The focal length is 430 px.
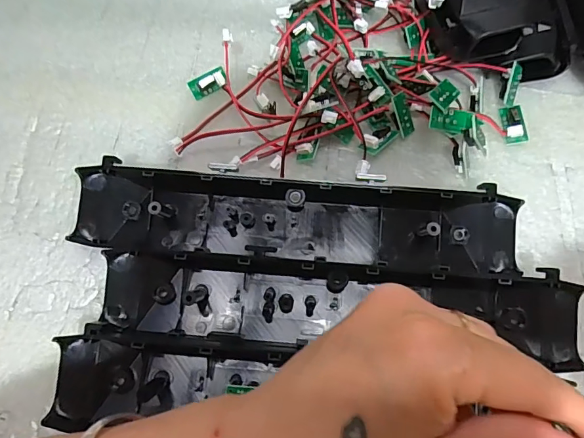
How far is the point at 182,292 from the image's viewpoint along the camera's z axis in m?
0.259

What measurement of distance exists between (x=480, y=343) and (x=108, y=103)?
0.295 metres

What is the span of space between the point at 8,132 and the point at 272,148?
18.9 cm

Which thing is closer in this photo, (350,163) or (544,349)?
(544,349)

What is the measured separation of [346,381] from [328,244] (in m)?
0.146

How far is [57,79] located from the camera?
1.056 ft

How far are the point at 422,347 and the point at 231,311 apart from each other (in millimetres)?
156

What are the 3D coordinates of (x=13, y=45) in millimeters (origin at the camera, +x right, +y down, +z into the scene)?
(-214, -133, 330)

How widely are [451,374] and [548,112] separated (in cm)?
26.4

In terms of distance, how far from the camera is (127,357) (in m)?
0.245

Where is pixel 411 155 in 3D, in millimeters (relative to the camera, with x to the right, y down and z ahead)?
(84, -45, 302)

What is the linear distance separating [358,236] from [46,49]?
276 millimetres

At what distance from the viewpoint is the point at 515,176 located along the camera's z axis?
0.293m

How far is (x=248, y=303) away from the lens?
0.261 meters

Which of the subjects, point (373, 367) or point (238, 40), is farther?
point (238, 40)

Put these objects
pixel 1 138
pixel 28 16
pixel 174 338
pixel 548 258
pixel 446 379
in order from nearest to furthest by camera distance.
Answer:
pixel 446 379
pixel 174 338
pixel 548 258
pixel 1 138
pixel 28 16

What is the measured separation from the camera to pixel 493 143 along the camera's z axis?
0.985 feet

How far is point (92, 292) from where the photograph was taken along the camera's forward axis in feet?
0.876

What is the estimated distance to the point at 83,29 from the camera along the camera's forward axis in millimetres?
339

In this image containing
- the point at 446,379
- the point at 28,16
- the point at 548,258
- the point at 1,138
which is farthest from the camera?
the point at 28,16

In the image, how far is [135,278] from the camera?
25.9 centimetres

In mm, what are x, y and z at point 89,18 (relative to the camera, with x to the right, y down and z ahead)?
(-162, -160, 343)

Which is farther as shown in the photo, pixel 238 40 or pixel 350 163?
pixel 238 40
